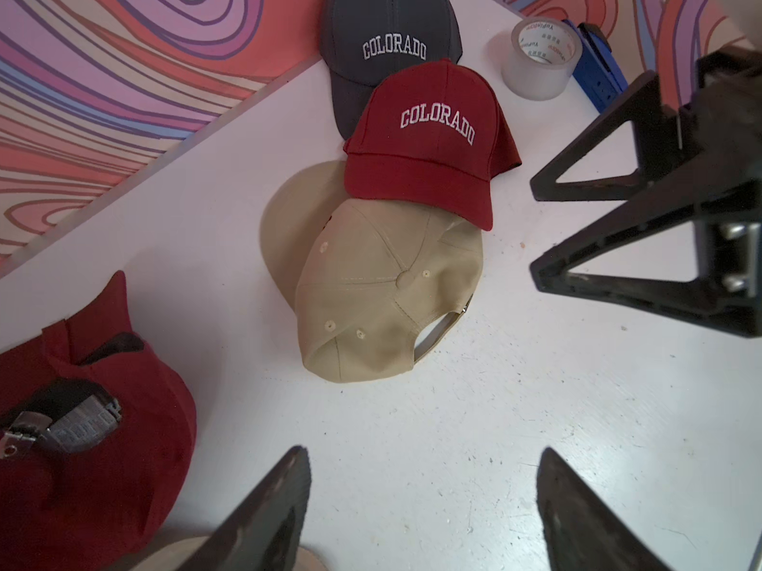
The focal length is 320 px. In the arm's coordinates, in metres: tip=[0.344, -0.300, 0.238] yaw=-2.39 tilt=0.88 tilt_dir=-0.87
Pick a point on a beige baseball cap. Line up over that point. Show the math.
Beige baseball cap: at (385, 274)
Going straight down, the gripper lands at: (403, 444)
Error right in the image ≈ -0.018 m
Error up in the image ≈ 0.118 m
Image right, in the arm's axes = (cos(yaw), sin(yaw)) = (cos(-2.39), sin(-2.39)) = (-0.731, -0.683)
Image up, in the arm's axes = (-sin(yaw), cos(yaw)) = (0.683, -0.731)
Move = error right * image right + error up * image up = -0.018 * (-0.731, -0.683) + 0.118 * (0.683, -0.731) = (0.094, -0.074) m
Target = tip + move = (0.344, -0.300) + (0.094, -0.074) = (0.438, -0.374) m
Length of the move = sqrt(0.094^2 + (-0.074)^2) = 0.120 m
Lined up to begin with (within 0.02 m)? 0.120 >= 0.02, so no
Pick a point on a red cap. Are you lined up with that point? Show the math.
Red cap: at (430, 145)
Going straight down, the gripper lands at: (403, 444)
Error right in the image ≈ 0.020 m
Error up in the image ≈ 0.256 m
Image right, in the arm's axes = (cos(yaw), sin(yaw)) = (cos(-2.39), sin(-2.39)) = (-0.731, -0.683)
Image up, in the arm's axes = (-sin(yaw), cos(yaw)) = (0.683, -0.731)
Move = error right * image right + error up * image up = 0.020 * (-0.731, -0.683) + 0.256 * (0.683, -0.731) = (0.160, -0.201) m
Target = tip + move = (0.344, -0.300) + (0.160, -0.201) = (0.504, -0.501) m
Length of the move = sqrt(0.160^2 + (-0.201)^2) = 0.257 m
Lined up (within 0.02 m)? 0.257 >= 0.02, so no
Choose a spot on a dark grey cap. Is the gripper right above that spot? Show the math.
Dark grey cap: at (379, 37)
Going straight down, the gripper lands at: (403, 444)
Error right in the image ≈ -0.038 m
Error up in the image ≈ 0.413 m
Image right, in the arm's axes = (cos(yaw), sin(yaw)) = (cos(-2.39), sin(-2.39)) = (-0.731, -0.683)
Image up, in the arm's axes = (-sin(yaw), cos(yaw)) = (0.683, -0.731)
Move = error right * image right + error up * image up = -0.038 * (-0.731, -0.683) + 0.413 * (0.683, -0.731) = (0.310, -0.276) m
Target = tip + move = (0.344, -0.300) + (0.310, -0.276) = (0.654, -0.576) m
Length of the move = sqrt(0.310^2 + (-0.276)^2) = 0.415 m
Lined up (within 0.02 m)? 0.415 >= 0.02, so no
